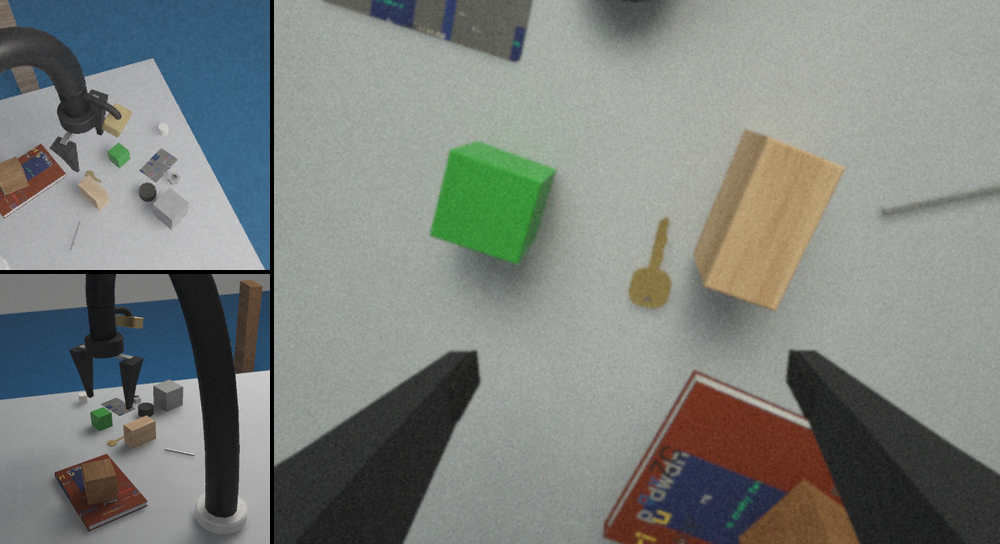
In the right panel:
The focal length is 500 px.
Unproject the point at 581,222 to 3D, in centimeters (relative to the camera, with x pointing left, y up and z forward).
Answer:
(2.8, 2.5, 25.0)

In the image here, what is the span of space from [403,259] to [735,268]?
0.165 metres

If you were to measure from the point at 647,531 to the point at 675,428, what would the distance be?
0.242 feet

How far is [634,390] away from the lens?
28.3 cm

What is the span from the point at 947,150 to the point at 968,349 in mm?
115

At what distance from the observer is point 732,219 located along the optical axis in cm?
20.3

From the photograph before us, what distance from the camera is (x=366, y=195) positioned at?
246 mm

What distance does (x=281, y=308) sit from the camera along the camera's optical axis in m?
0.266

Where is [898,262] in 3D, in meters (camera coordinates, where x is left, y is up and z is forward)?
(-0.137, 0.005, 0.257)

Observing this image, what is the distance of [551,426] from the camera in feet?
0.953

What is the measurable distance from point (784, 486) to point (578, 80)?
24.9 cm

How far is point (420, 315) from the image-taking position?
267 mm

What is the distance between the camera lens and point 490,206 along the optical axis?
8.23 inches

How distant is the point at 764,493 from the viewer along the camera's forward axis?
0.959 ft

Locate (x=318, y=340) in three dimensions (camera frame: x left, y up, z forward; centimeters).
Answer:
(16.6, -3.5, 27.2)

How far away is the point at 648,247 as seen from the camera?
0.254m
